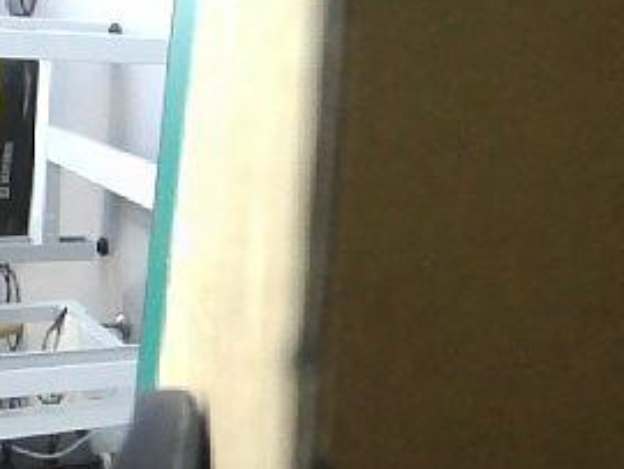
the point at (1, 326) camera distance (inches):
130
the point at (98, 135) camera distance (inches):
121
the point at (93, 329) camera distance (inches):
120
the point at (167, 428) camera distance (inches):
4
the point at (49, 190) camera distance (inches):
132
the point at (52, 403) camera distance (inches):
98
